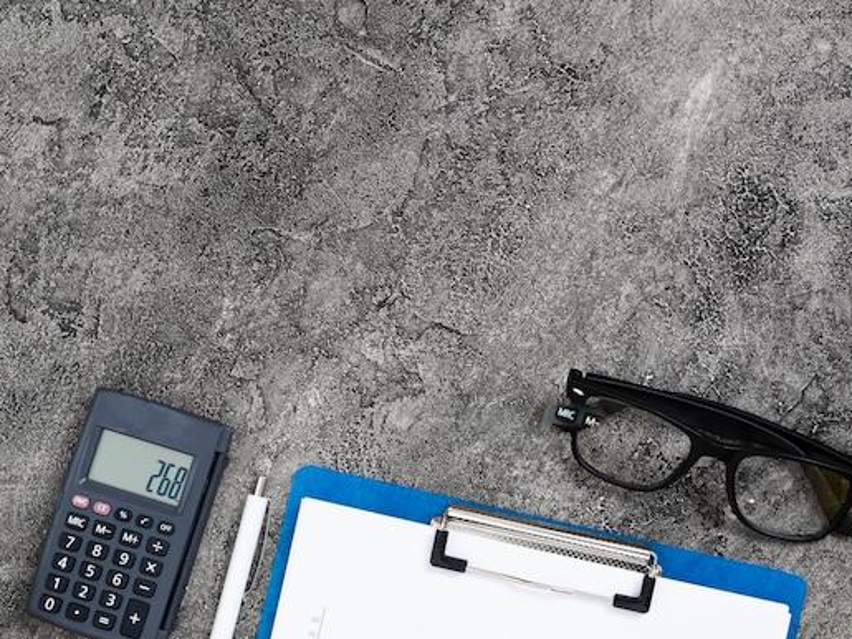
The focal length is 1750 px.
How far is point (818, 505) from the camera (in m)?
0.77
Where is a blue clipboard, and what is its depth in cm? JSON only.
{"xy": [440, 555], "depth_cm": 76.4}
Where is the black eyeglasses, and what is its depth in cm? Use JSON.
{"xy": [720, 432], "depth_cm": 76.4}
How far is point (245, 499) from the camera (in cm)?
77.3
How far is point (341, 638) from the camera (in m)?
0.77
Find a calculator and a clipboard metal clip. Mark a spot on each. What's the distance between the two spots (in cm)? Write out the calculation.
Calculator: at (128, 520), depth ≈ 76.0 cm
Clipboard metal clip: at (550, 545), depth ≈ 76.4 cm
Gap across the image ≈ 18.4 cm
Depth gap = 76.4 - 76.0 = 0.4 cm
Straight-line distance = √(gap across the image² + depth gap²) = √(18.4² + 0.4²) = 18.4 cm
